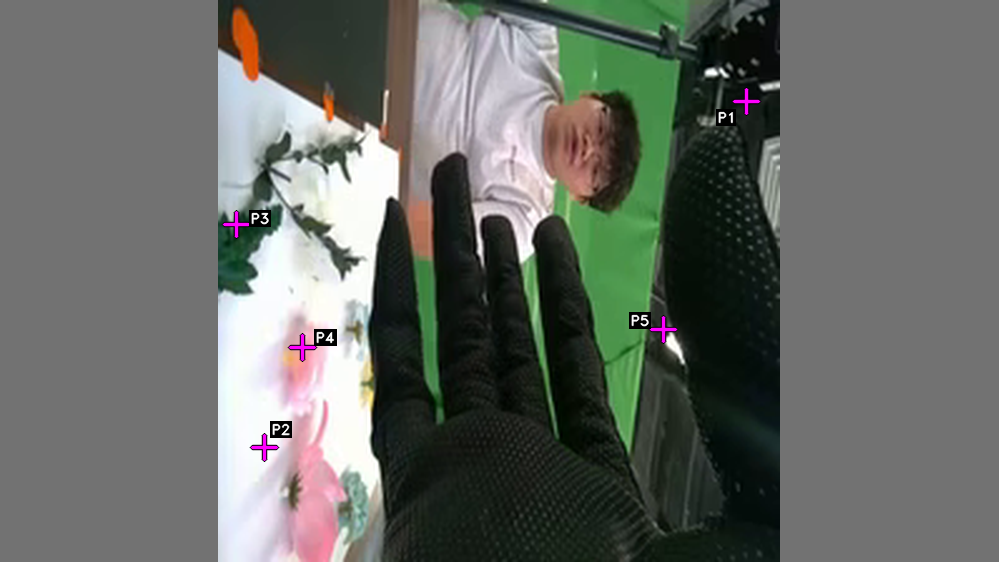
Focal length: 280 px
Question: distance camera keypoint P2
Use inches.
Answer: roughly 8.0 inches

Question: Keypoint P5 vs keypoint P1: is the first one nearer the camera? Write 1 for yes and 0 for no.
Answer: 0

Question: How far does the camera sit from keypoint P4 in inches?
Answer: roughly 9.3 inches

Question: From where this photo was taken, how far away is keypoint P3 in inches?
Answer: roughly 6.7 inches

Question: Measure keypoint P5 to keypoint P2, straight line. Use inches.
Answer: roughly 129.3 inches

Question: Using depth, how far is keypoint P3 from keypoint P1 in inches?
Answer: roughly 129.6 inches

